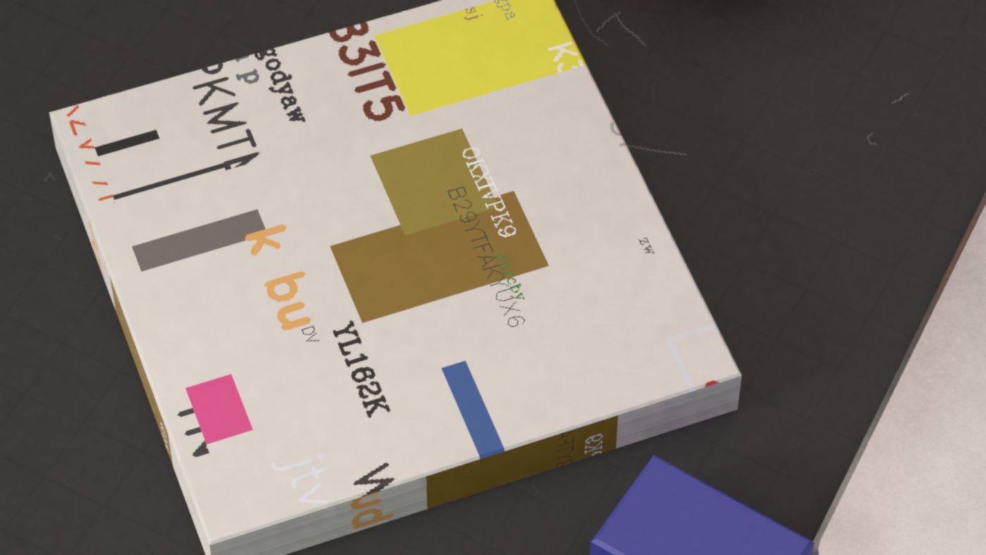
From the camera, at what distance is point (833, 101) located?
992 millimetres

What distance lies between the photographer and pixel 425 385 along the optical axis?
905 millimetres

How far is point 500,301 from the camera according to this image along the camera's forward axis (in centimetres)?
92.2

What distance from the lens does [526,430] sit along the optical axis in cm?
89.7

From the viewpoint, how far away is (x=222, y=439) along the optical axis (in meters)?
0.90

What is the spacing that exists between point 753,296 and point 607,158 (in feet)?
0.20

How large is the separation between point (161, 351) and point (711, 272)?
172 mm

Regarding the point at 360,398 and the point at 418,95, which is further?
the point at 418,95

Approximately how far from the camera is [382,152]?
954mm

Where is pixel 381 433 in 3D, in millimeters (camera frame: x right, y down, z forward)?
(-32, 45, 896)

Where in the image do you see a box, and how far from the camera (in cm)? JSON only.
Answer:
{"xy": [387, 271], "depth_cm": 92.9}

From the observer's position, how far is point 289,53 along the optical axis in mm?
976

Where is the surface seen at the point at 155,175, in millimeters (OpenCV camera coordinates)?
(-104, -32, 949)

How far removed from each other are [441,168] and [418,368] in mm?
74

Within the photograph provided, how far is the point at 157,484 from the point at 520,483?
10.7cm

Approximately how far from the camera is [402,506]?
0.90m

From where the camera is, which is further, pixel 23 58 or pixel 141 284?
pixel 23 58
